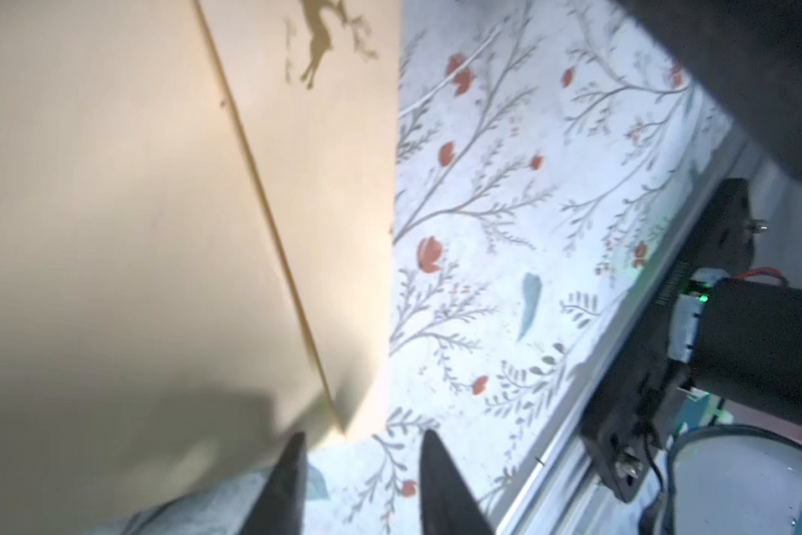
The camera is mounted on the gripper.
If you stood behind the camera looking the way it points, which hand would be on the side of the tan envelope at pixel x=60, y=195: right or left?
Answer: left
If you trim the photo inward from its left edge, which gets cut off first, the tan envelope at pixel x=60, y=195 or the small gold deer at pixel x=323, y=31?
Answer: the tan envelope
